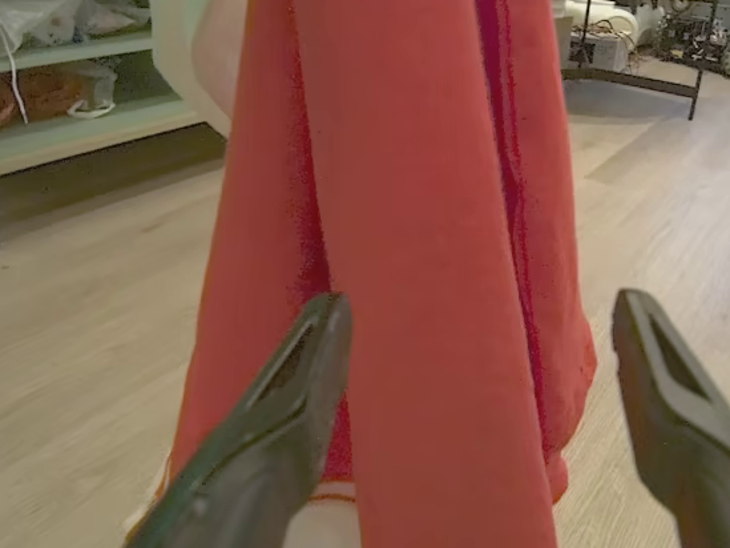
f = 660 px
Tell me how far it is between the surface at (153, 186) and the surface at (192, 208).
0.18 m
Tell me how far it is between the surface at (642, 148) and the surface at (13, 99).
1.61 m
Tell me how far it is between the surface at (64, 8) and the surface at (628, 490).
1.35 m
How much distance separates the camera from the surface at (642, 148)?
1.89 m
